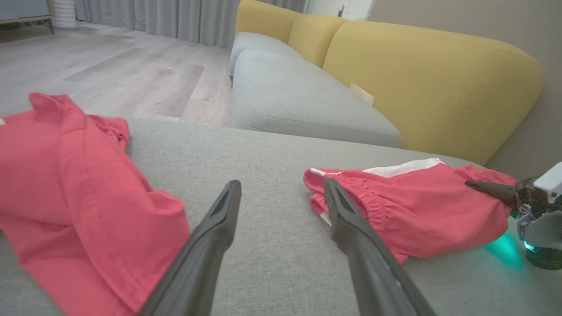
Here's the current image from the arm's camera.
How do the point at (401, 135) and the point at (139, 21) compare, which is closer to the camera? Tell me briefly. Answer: The nearer one is the point at (401, 135).
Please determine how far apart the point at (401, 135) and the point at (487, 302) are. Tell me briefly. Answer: Straight line: 684 mm.
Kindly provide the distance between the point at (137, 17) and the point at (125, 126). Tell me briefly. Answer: Roughly 3704 mm in a straight line.
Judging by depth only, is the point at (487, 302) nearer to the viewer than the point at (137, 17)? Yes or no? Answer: Yes
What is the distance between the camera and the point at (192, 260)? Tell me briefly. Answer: 63 mm or so.
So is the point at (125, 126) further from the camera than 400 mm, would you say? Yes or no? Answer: No
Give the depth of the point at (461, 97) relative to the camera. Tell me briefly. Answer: Close to 615 mm.
